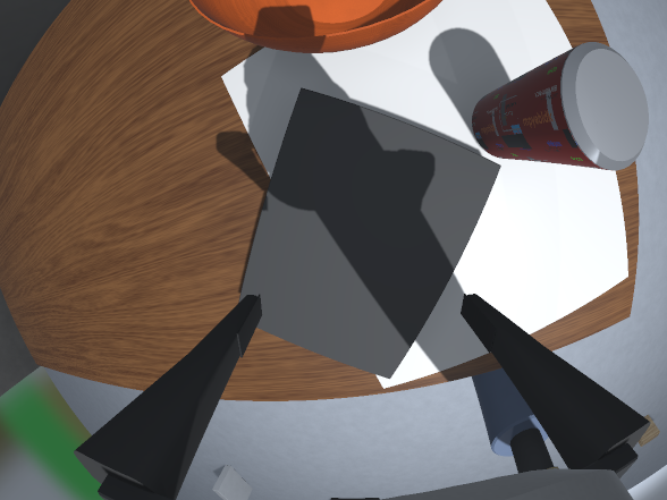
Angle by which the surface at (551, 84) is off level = 90 deg
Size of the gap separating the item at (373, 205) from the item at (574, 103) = 0.3 in
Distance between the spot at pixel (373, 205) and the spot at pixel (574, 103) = 5.5 in
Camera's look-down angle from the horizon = 69 deg
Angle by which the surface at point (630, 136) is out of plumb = 90 deg
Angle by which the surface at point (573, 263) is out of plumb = 90 deg
